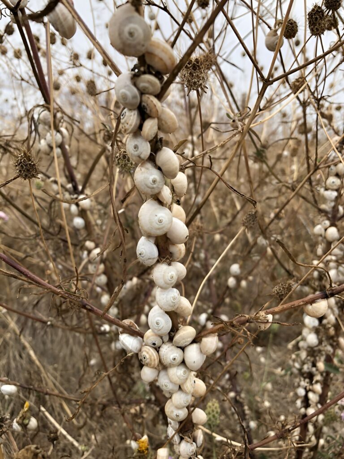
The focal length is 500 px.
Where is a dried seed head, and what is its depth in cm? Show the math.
Pixel: (316, 20)
Endpoints: (316, 3), (317, 35)
Span in the image = √((317 - 316)² + (35 - 3)²) = 32 px
Actual span ≈ 1.5 cm
Distance from the camera = focal length · actual span / span in the image = 500 · 1.5 / 32 = 23.4 cm
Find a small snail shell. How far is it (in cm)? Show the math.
Pixel: (129, 32)
Endpoints: (120, 6), (137, 57)
Span in the image = √((137 - 120)² + (57 - 6)²) = 54 px
Actual span ≈ 1.7 cm
Distance from the camera = focal length · actual span / span in the image = 500 · 1.7 / 54 = 15.7 cm
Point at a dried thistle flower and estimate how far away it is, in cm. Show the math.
Pixel: (26, 166)
Endpoints: (21, 150), (30, 179)
Span in the image = √((30 - 21)² + (179 - 150)²) = 30 px
Actual span ≈ 1.4 cm
Distance from the camera = focal length · actual span / span in the image = 500 · 1.4 / 30 = 23.3 cm
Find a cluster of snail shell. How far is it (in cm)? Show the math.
Pixel: (160, 222)
Endpoints: (128, 3), (186, 456)
Span in the image = √((186 - 128)² + (456 - 3)²) = 457 px
Actual span ≈ 17.7 cm
Distance from the camera = focal length · actual span / span in the image = 500 · 17.7 / 457 = 19.4 cm
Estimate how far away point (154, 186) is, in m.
0.179
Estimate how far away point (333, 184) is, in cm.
30.1
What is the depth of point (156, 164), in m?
0.183
